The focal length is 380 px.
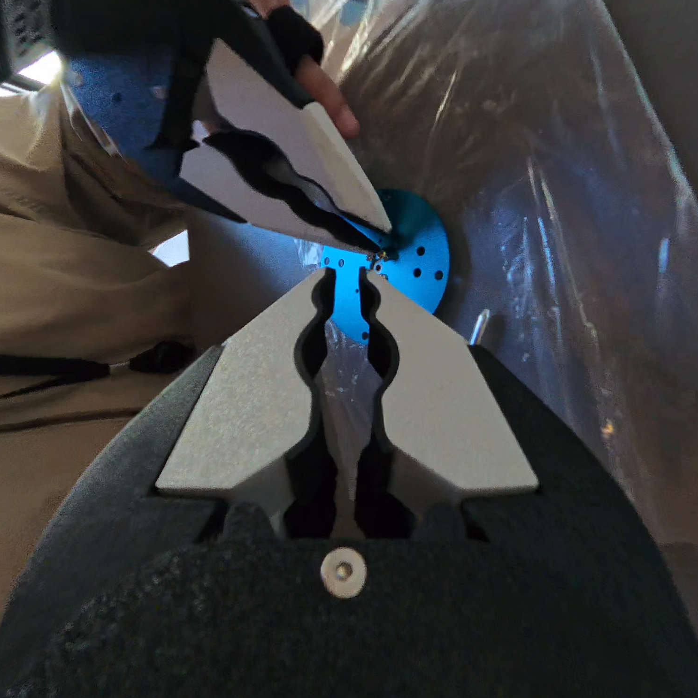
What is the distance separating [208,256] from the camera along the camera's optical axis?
30.8cm

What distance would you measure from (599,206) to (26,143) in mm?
456

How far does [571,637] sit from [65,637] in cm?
5.9

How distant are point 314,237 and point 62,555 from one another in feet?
0.484

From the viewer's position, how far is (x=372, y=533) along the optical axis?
20.4 centimetres

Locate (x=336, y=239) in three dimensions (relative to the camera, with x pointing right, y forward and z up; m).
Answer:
(-0.006, 0.174, 0.053)

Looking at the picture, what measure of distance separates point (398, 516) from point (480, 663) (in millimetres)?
155

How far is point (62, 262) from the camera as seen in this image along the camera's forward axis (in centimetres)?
32.1

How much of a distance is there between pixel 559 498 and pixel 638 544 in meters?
0.011

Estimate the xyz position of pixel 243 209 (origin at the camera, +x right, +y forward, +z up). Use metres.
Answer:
(-0.051, 0.178, 0.069)

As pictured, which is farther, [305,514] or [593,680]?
[305,514]

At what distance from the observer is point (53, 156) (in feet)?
1.078

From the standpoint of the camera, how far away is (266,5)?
17.1 centimetres

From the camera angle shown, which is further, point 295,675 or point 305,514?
point 305,514

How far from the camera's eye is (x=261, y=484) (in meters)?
0.068

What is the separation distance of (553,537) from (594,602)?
10mm

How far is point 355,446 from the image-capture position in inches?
8.31

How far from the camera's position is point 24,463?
266mm

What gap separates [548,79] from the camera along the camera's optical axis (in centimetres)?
13.5

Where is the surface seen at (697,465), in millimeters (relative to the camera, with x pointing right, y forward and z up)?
(107, 120, -35)
